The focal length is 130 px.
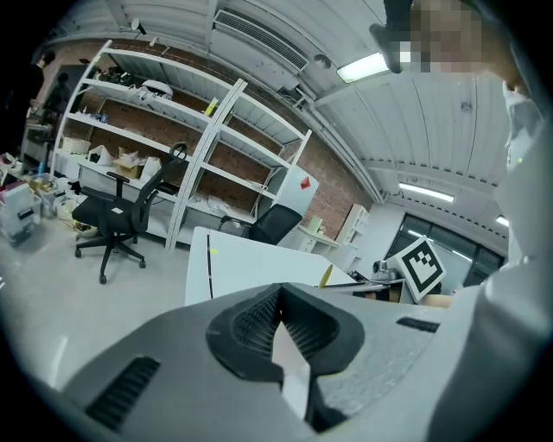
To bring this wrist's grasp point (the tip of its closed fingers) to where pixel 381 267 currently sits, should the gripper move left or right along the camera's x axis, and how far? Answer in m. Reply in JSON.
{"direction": "right", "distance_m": 0.164}

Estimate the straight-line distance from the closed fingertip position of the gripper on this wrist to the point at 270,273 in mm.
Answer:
321

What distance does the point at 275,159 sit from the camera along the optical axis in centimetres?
144.2

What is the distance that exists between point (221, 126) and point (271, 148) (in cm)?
105.2

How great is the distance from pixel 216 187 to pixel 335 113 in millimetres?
2440

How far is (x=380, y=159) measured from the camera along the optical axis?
2.354 meters

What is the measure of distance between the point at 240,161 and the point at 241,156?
0.262 ft

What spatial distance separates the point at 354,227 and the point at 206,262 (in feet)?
12.686

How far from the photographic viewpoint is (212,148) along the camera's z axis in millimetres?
1578

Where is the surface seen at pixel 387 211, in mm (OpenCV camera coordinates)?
(3628, -280, 3580)

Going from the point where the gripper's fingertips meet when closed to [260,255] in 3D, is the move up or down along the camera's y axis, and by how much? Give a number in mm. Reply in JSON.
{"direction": "down", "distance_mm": 86}

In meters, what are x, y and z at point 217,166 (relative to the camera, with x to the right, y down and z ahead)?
(-0.885, -0.782, 1.734)

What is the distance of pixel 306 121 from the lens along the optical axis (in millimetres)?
2022

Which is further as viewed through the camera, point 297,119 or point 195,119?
point 297,119

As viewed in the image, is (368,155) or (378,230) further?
(378,230)

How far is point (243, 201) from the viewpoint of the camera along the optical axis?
2084 mm

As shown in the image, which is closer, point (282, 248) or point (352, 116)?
point (282, 248)

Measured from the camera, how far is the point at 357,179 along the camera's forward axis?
3.241 meters

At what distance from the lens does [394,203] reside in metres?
3.454

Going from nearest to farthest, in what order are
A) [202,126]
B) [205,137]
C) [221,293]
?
[221,293]
[205,137]
[202,126]

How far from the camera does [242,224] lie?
4.536 ft

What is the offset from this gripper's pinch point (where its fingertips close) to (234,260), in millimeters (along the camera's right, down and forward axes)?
(-137, 69, 259)

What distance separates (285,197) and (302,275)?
1324 millimetres

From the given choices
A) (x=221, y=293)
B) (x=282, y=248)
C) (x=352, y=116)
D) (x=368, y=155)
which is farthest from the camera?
(x=368, y=155)

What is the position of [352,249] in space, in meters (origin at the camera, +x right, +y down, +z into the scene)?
(1.892, 0.756, 3.030)

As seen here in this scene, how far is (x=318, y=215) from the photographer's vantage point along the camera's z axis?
3004mm

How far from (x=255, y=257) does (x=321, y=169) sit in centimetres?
265.9
